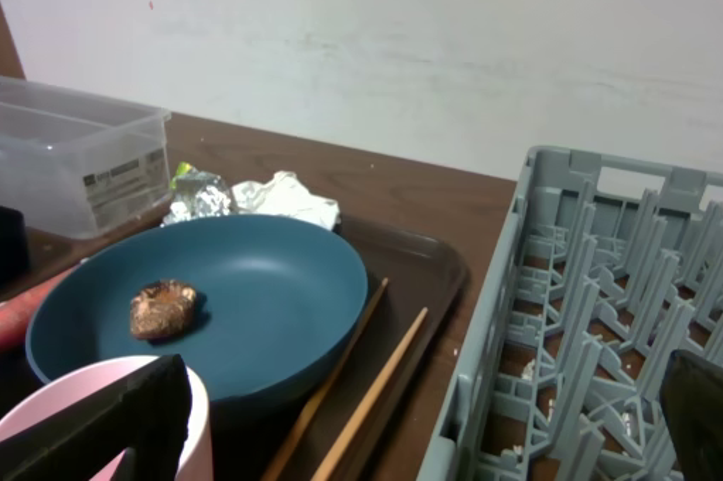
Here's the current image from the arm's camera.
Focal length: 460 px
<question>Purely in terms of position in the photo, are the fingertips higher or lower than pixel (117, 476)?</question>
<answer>Higher.</answer>
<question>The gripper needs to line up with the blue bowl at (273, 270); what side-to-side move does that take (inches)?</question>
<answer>Left: 5.2 in.</answer>
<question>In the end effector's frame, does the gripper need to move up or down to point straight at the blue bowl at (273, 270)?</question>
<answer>Down.</answer>
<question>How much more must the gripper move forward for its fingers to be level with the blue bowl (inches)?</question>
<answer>10.3 in.</answer>
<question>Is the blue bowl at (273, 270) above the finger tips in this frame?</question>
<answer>Yes.</answer>
